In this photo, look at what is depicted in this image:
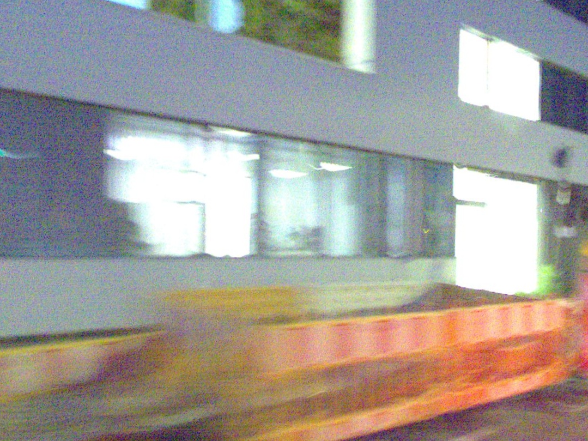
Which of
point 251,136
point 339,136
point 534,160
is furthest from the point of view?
point 534,160

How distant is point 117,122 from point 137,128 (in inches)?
22.3

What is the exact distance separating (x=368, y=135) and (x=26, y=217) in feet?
23.5

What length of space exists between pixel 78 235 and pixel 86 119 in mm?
1746

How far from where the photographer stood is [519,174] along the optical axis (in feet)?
51.1

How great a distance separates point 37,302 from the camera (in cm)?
781

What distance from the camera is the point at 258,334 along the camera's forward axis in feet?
27.9

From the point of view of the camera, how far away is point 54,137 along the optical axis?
8.10m

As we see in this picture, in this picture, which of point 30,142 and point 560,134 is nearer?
point 30,142

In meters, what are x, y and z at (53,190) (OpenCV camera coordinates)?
(-3.63, -0.43, 8.08)

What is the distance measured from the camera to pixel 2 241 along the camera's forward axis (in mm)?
7632

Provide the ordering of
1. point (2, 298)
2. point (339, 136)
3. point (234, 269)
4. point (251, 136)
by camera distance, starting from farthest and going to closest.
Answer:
point (339, 136) > point (251, 136) > point (234, 269) > point (2, 298)

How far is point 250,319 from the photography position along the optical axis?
5.84 metres

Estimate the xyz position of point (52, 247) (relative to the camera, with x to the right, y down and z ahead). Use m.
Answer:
(-3.64, 0.40, 8.05)

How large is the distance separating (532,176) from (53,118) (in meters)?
13.2

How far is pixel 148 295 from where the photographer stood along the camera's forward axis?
8842 millimetres

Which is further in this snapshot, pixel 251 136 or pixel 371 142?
pixel 371 142

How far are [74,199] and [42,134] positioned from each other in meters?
1.02

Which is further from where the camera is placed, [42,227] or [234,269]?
[234,269]

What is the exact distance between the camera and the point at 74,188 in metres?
8.27

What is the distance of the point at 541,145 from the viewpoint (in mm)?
16295

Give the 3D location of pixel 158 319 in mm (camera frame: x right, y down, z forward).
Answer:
(-1250, 876, 4898)

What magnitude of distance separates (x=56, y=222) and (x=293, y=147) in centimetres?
548
